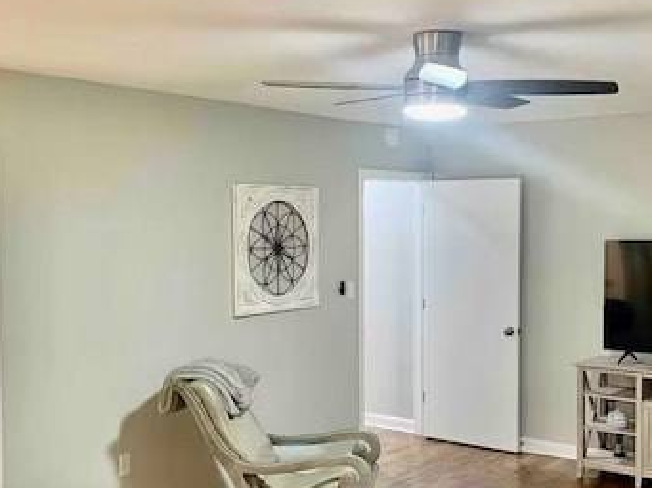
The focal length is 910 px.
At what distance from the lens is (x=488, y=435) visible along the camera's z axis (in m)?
6.58

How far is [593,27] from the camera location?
322 centimetres

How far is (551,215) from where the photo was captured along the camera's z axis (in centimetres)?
640

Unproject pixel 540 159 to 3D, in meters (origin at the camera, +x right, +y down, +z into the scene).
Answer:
(1.52, -0.60, 6.43)

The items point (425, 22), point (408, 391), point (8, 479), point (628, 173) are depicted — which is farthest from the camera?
point (408, 391)

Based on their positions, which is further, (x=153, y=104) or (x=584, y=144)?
(x=584, y=144)

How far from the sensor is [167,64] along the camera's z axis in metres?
4.02

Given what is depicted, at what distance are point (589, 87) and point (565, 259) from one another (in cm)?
328

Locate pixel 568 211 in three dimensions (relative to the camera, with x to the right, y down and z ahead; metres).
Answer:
(1.70, -0.23, 6.31)

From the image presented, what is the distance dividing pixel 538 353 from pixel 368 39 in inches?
143

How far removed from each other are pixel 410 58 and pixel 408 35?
48 centimetres

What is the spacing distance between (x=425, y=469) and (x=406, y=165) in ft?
7.22

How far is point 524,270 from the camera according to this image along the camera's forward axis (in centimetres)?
652

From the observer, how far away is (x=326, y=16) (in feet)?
10.2

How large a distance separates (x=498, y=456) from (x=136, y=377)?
9.28 ft

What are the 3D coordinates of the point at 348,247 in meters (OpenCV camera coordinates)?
(0.16, 0.03, 6.17)

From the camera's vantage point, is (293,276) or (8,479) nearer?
(8,479)

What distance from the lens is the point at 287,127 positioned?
5.67 metres

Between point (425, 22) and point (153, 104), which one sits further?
point (153, 104)

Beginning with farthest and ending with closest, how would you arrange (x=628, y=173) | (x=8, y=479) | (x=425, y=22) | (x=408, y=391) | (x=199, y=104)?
(x=408, y=391)
(x=628, y=173)
(x=199, y=104)
(x=8, y=479)
(x=425, y=22)

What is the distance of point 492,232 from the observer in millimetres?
6528

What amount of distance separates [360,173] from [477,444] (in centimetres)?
219

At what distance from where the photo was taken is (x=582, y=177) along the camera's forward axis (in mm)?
6234
